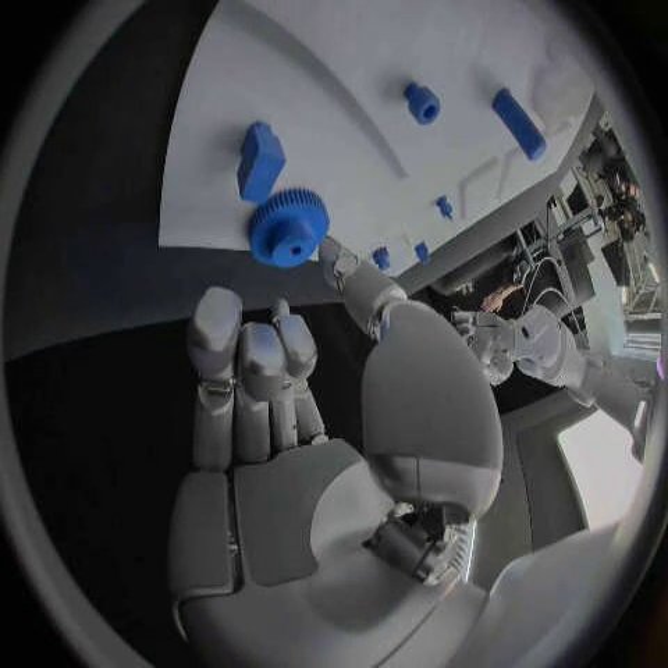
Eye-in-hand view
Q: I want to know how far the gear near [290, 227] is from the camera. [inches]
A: Roughly 4.3 inches from the viewpoint.
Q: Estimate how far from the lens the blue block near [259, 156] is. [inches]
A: Close to 2.1 inches.
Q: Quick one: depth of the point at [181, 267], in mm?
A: 116 millimeters, roughly.
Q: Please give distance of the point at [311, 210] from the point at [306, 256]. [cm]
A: Around 3.3 centimeters.
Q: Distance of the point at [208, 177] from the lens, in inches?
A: Somewhere near 2.8 inches.
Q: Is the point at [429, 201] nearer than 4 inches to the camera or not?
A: No.
